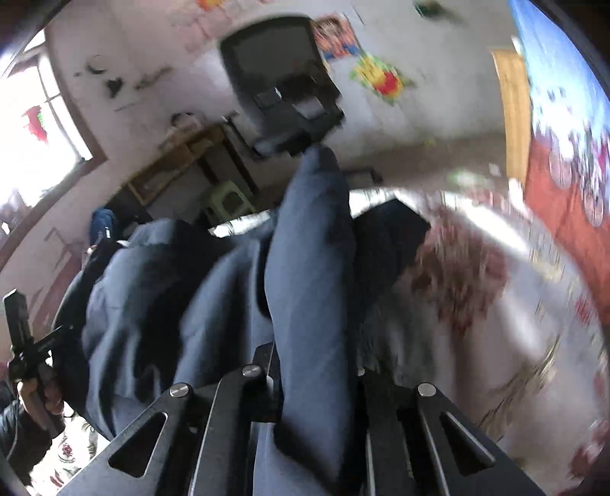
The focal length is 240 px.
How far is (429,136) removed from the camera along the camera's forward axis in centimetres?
136.2

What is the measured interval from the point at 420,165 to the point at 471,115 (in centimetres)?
74.6

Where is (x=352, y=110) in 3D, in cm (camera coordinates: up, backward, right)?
(108.1, -135.0, 35.5)

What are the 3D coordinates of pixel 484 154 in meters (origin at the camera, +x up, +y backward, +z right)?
(0.710, -1.032, 1.167)

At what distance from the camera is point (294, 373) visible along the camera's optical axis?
7.5 cm

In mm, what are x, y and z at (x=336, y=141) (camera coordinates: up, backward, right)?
(908, -1546, 257)

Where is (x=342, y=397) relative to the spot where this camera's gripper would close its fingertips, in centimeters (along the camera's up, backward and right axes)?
(-0.5, 6.5, 1.2)

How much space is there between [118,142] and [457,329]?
171.1 cm

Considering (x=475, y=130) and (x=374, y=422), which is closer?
(x=374, y=422)

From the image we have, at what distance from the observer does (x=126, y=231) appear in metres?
0.778

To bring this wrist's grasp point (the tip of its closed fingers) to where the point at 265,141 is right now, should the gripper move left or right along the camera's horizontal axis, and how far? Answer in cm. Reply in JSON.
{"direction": "left", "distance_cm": 15.1}

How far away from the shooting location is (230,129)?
32.27 inches

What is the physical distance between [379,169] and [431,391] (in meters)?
1.508

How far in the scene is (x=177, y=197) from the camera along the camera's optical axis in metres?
1.458

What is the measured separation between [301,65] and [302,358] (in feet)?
3.365

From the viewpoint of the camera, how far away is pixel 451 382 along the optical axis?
14.3cm

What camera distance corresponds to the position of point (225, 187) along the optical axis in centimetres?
146.4

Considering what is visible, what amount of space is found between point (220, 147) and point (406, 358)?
1918 millimetres

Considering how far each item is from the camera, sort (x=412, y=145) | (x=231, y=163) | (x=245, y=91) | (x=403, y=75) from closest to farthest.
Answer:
1. (x=245, y=91)
2. (x=403, y=75)
3. (x=412, y=145)
4. (x=231, y=163)

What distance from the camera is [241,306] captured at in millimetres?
148

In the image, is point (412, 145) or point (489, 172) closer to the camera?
point (489, 172)

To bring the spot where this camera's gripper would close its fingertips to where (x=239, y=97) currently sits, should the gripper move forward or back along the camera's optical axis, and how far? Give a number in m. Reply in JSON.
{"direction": "forward", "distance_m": 0.537}

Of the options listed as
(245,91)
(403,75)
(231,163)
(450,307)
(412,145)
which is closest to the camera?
(450,307)

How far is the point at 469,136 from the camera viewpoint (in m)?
1.241

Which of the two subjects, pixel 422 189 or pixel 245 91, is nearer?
pixel 245 91

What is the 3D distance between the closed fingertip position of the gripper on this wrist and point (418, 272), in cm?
14.8

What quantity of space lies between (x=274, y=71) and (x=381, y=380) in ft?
3.164
